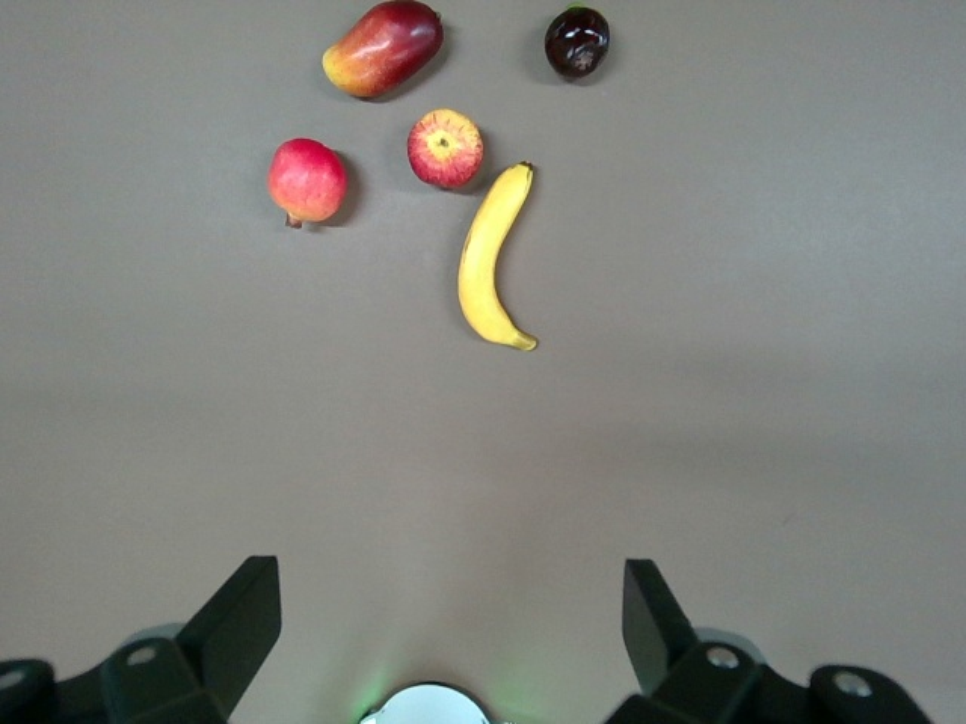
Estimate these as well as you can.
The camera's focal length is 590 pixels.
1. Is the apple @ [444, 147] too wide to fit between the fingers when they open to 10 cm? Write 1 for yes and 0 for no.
0
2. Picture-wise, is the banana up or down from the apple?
down
